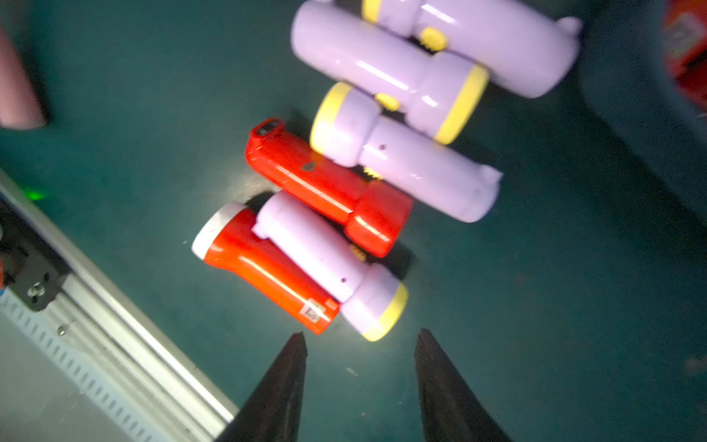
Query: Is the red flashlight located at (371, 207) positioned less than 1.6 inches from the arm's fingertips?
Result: no
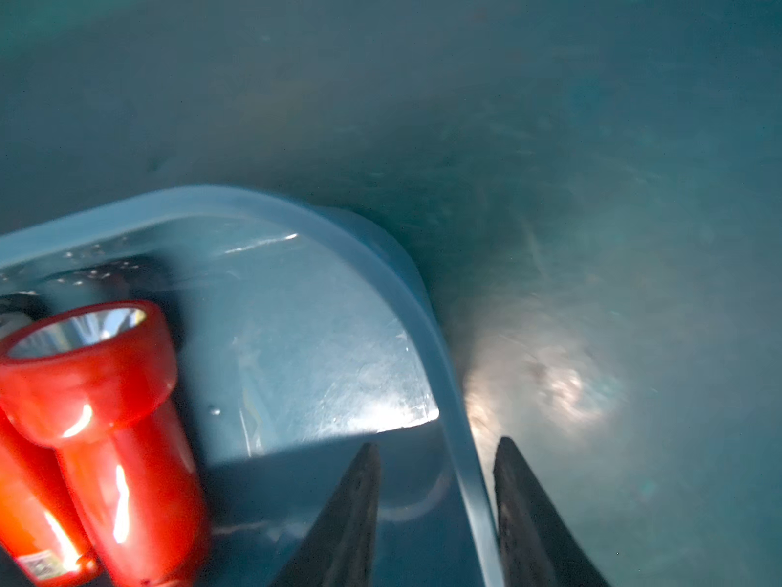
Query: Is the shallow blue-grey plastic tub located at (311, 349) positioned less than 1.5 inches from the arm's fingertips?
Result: no
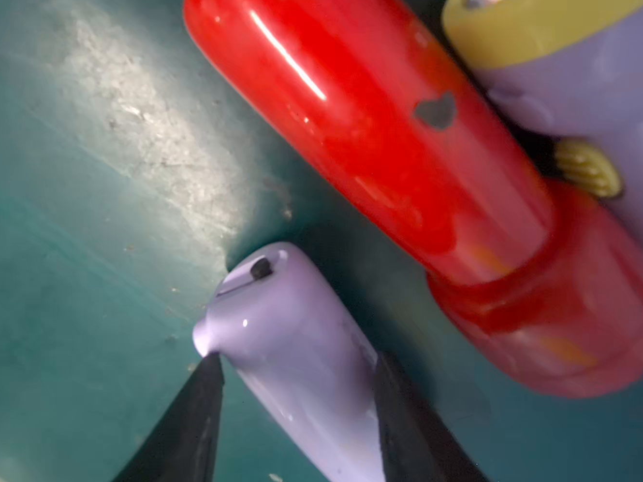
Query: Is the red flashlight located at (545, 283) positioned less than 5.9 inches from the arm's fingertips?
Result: yes
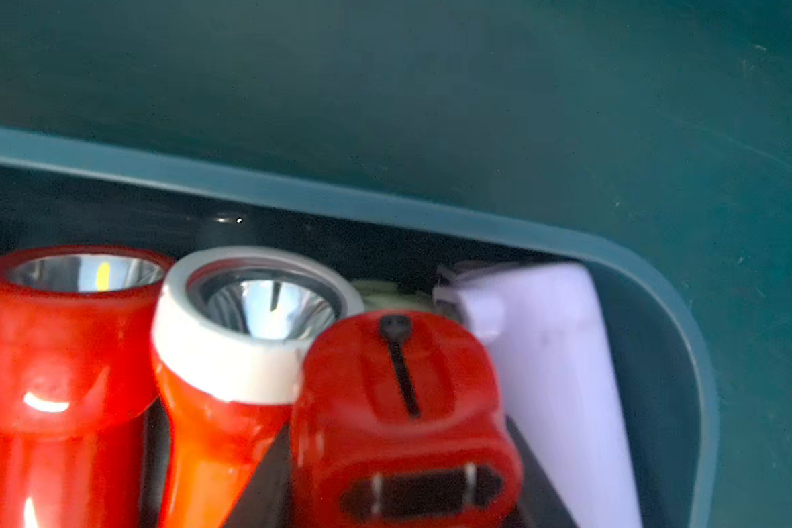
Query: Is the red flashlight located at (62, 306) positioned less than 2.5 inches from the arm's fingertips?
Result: no
